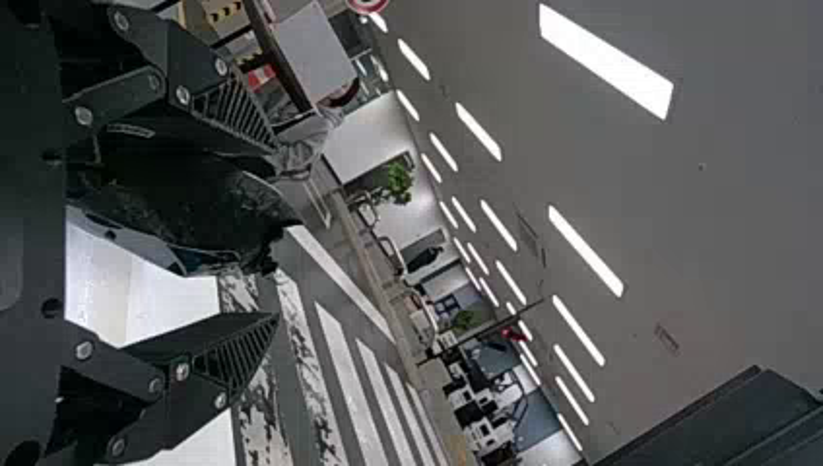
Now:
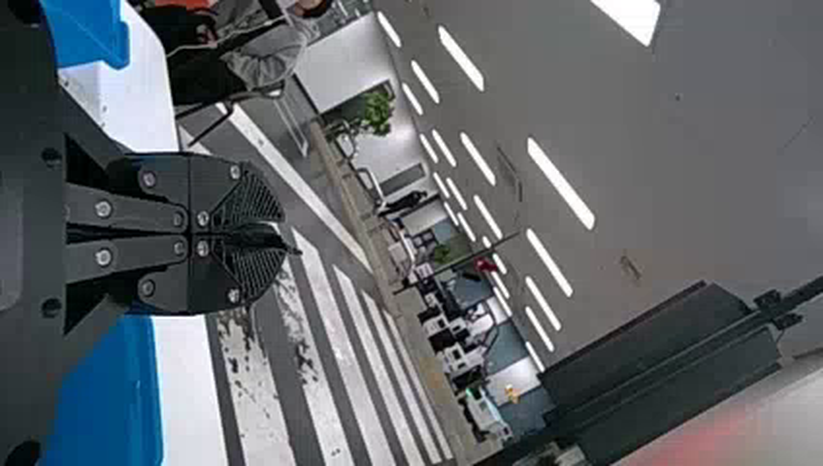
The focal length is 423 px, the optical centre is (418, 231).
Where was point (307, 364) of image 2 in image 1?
[329, 450]
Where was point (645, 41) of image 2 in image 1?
[661, 115]
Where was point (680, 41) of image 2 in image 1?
[696, 114]
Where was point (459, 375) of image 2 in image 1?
[488, 453]
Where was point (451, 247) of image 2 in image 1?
[474, 312]
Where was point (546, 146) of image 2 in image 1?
[568, 214]
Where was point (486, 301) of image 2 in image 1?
[513, 370]
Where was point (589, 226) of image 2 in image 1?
[617, 293]
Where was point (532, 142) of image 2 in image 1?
[553, 209]
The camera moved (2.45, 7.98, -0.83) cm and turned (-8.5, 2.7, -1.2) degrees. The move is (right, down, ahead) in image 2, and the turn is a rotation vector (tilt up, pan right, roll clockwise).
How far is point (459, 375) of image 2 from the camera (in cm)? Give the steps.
Match in image 1: (488, 453)
Lens distortion: small
Without the rotation = (488, 453) rotated by (8.5, -2.7, 1.2) degrees = (460, 378)
Shift in y = 378 - 375 = 3 px, too small to triangulate
Depth ≈ 876.8 cm
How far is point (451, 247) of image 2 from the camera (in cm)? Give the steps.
Match in image 1: (474, 312)
Lens distortion: small
Without the rotation = (474, 312) rotated by (8.5, -2.7, 1.2) degrees = (452, 249)
Shift in y = 249 - 247 = 2 px, too small to triangulate
Depth ≈ 784.3 cm
